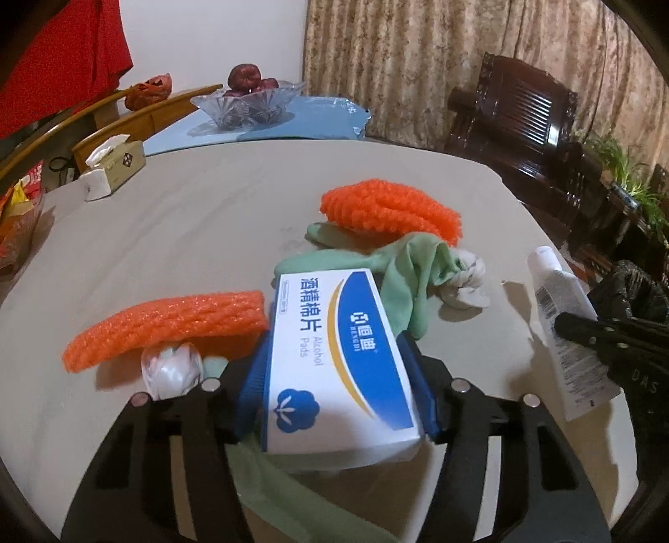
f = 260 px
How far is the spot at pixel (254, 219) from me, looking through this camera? 236 mm.
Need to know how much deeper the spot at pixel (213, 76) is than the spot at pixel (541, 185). 339 mm.
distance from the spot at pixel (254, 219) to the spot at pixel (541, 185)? 1277 mm.
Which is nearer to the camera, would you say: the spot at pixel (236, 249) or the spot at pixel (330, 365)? The spot at pixel (330, 365).
